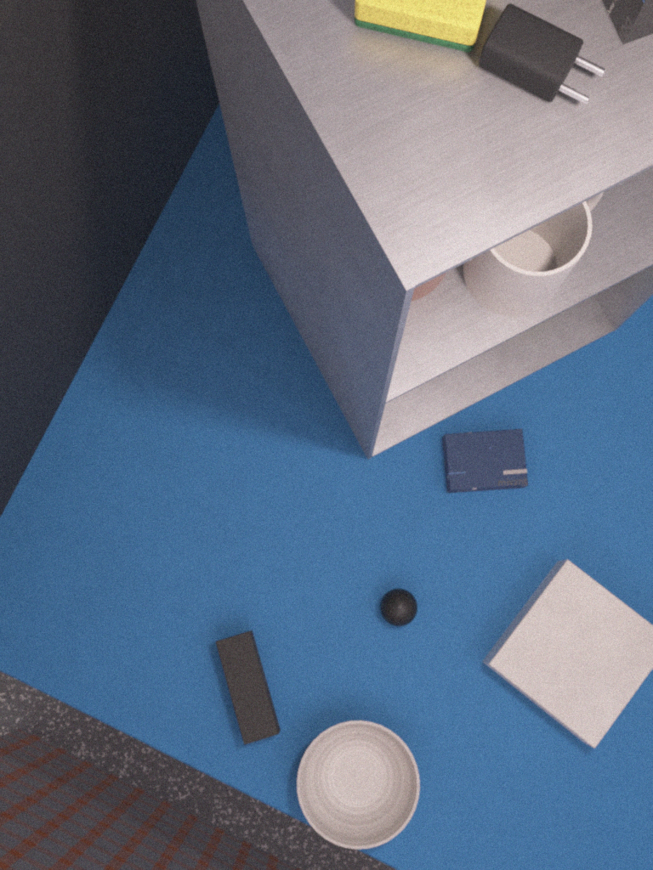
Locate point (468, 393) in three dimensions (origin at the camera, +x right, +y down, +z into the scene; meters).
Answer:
(0.170, -0.049, 1.156)

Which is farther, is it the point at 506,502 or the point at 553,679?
the point at 506,502

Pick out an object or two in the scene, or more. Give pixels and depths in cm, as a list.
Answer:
- box (576,652): 105.9 cm

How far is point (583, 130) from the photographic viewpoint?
0.54m

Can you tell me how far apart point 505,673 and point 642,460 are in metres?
0.30

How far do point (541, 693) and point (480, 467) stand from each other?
0.848 feet

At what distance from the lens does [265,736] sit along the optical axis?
1060mm

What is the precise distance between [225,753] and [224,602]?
0.550 ft

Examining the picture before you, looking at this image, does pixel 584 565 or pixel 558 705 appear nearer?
pixel 558 705

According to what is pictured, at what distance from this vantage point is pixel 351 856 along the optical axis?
171.2 centimetres

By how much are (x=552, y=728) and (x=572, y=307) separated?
0.49m

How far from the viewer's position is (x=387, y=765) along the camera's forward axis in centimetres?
108.3

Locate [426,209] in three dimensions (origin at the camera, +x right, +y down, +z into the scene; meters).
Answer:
(0.055, -0.125, 0.536)

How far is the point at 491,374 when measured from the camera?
1.16 m

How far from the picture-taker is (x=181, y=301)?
1185mm

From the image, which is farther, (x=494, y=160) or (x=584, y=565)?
(x=584, y=565)

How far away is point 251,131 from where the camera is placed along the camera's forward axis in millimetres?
766

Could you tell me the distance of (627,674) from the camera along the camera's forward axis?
3.461 ft
